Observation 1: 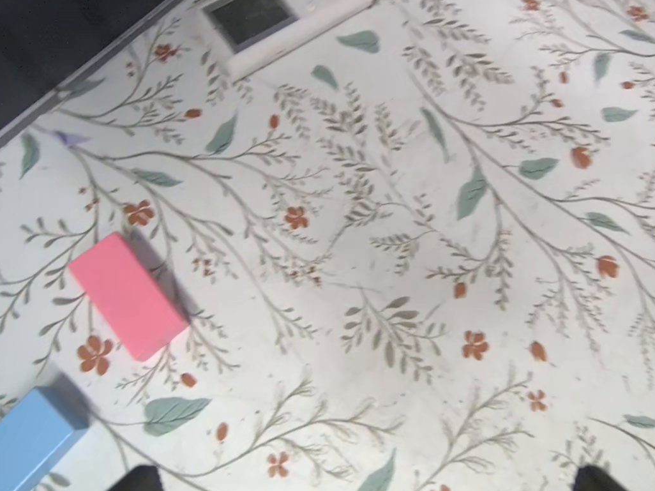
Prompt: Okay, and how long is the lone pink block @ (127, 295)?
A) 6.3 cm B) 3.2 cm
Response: A)

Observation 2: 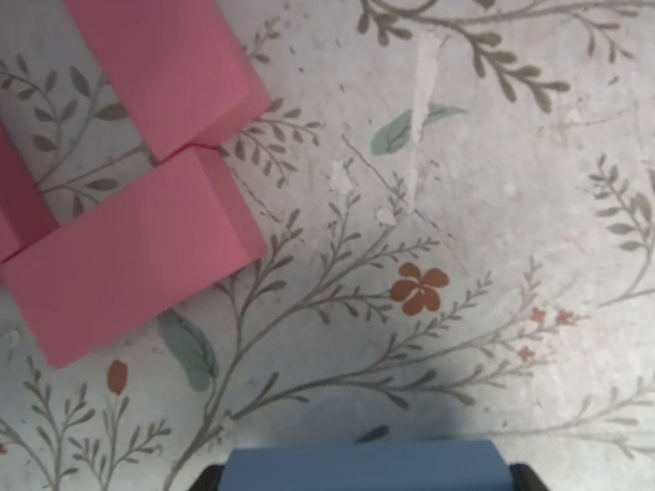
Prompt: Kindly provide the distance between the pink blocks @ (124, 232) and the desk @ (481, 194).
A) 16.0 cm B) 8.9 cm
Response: B)

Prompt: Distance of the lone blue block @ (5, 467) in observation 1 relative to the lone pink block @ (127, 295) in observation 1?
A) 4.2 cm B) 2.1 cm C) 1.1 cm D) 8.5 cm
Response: D)

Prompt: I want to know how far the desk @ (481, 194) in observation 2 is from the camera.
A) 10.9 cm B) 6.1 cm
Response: A)

